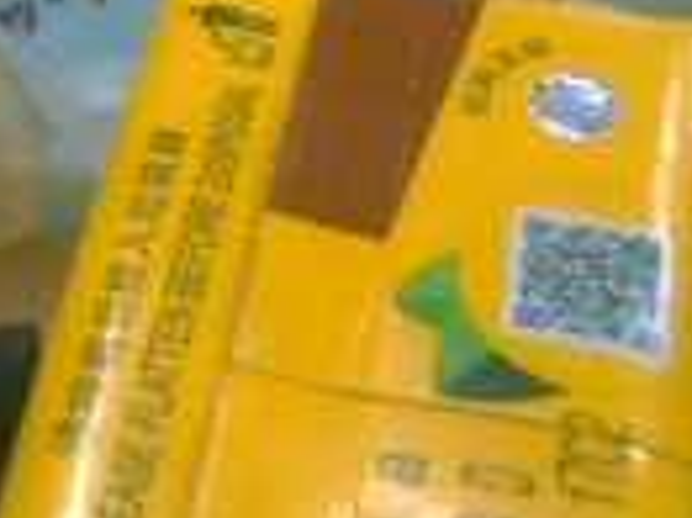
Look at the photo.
What's the z-distance of the surface at (641, 272) from the camera (m)? -> That's 0.085 meters.
Depth of the surface at (430, 55) from the viewer (m)? -> 0.094 meters or so.
How long would a straight line from the surface at (430, 55) to the surface at (641, 272) be (m)? -> 0.024 meters or so.
Depth reading at the surface at (578, 362) (m)? -> About 0.081 meters from the camera.
How far away does the surface at (277, 124) sit from the point where this was shot (m)? -> 0.090 meters from the camera.
In three-dimensional space, how far apart are the surface at (578, 362) and the surface at (277, 124) (m)? -> The distance is about 0.029 meters.
